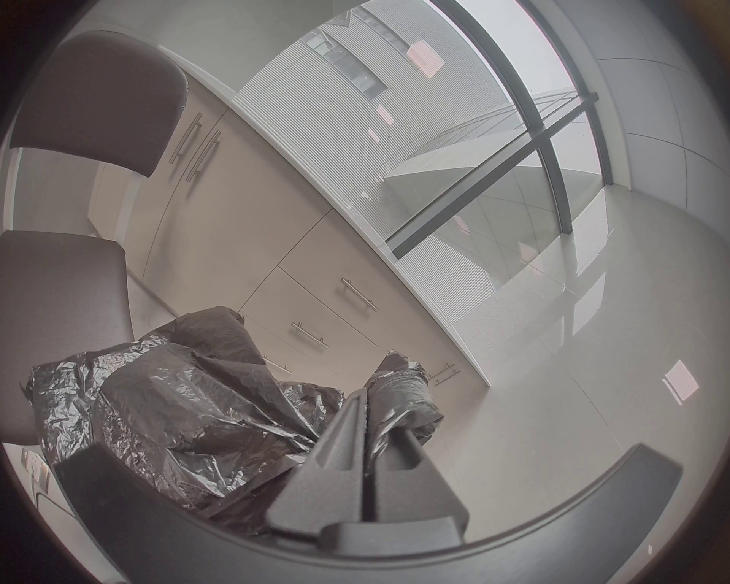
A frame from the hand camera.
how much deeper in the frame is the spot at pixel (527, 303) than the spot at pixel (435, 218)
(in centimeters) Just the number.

20

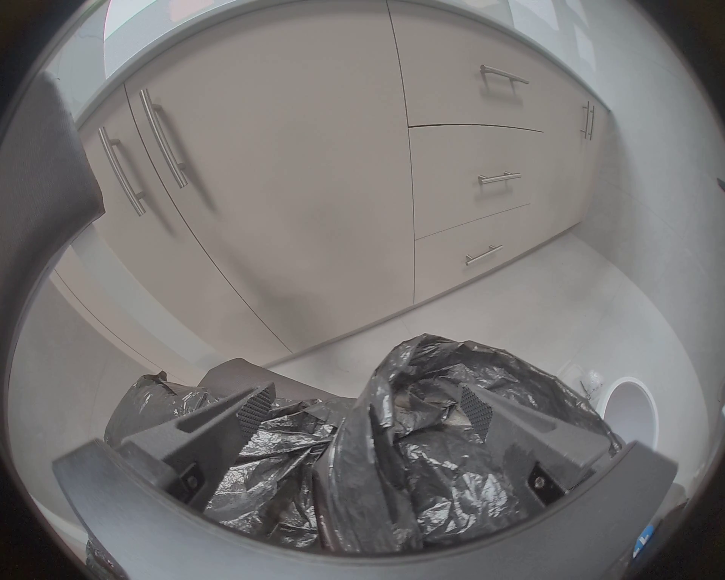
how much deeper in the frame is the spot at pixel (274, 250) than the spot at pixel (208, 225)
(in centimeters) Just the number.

7

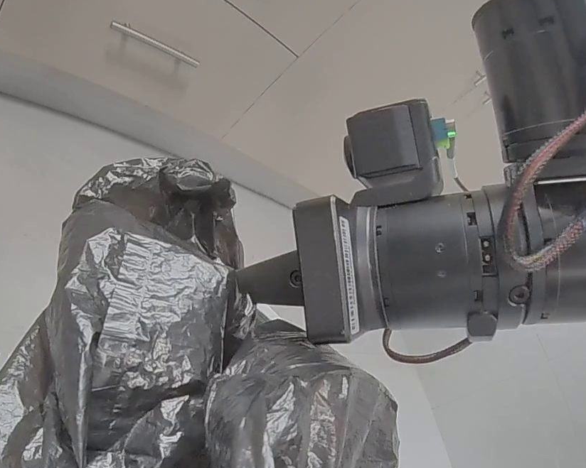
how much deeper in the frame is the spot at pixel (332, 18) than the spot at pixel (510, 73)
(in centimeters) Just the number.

50

